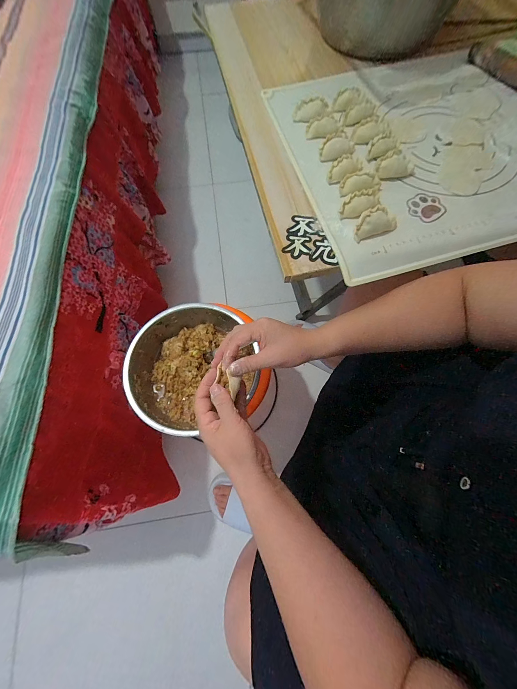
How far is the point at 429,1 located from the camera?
0.397 metres

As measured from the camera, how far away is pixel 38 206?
0.431m

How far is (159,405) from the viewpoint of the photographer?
18.65 inches

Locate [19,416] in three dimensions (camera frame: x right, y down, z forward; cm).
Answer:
(-31.2, 9.4, 33.4)

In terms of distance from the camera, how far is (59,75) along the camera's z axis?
55.7 centimetres

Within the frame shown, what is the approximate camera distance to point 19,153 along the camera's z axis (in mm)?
464

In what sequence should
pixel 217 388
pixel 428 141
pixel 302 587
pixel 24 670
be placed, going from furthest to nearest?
1. pixel 24 670
2. pixel 428 141
3. pixel 217 388
4. pixel 302 587

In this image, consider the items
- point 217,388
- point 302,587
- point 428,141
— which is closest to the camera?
point 302,587

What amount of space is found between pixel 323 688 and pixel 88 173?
0.838 meters

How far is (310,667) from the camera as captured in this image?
0.675 ft

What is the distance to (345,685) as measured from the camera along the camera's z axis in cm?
19.7

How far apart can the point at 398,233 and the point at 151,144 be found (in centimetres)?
104.9

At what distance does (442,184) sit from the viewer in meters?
0.369

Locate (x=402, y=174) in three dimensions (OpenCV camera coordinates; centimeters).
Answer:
(20.8, -24.5, 37.0)

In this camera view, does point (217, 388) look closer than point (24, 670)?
Yes

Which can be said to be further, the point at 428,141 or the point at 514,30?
the point at 514,30

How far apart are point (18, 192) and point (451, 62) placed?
0.810 meters

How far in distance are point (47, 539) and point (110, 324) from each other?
0.369 meters

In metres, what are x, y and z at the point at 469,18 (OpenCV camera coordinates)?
(0.394, -0.611, 0.481)

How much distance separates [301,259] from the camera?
0.333 m

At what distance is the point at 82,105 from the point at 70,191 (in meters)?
0.256

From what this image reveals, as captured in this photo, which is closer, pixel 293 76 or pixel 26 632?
pixel 293 76

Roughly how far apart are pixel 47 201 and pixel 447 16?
76.1cm
